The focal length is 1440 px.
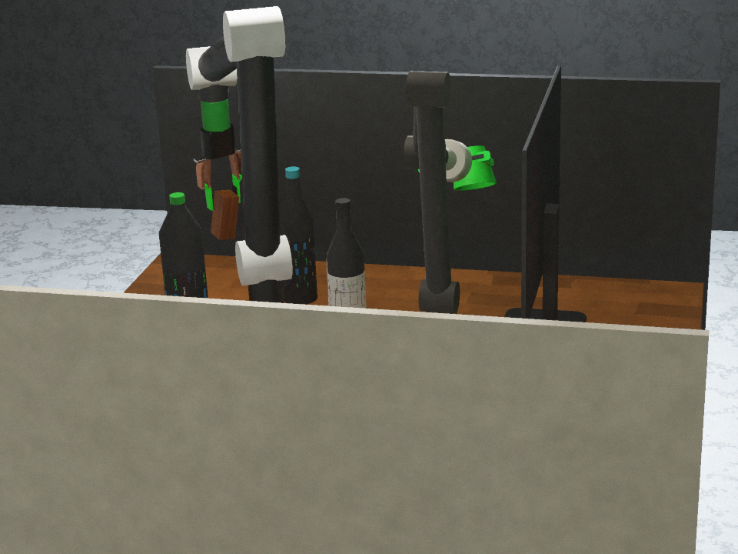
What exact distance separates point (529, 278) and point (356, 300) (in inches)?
16.33

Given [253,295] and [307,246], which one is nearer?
[253,295]

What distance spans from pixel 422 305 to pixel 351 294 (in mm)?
197

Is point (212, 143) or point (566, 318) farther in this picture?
point (212, 143)

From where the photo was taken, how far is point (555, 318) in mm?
2917

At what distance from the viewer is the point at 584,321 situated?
9.799 feet

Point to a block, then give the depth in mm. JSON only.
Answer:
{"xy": [224, 215], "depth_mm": 3332}

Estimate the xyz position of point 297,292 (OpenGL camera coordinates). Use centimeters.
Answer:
(-15.6, -3.3, -312.6)

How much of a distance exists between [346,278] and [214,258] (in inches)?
23.76

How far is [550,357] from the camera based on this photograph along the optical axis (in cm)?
226.4

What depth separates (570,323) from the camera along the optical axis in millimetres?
2246

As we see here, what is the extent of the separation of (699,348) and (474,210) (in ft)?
3.868

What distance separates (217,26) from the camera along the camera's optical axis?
599.4 centimetres

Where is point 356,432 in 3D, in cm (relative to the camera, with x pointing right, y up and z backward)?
(-2.1, -26.0, -240.2)

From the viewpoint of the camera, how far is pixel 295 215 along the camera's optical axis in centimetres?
306.5

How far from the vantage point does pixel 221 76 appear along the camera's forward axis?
10.019 ft

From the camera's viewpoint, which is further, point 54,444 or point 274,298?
point 274,298

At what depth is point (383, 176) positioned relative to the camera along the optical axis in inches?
131.40
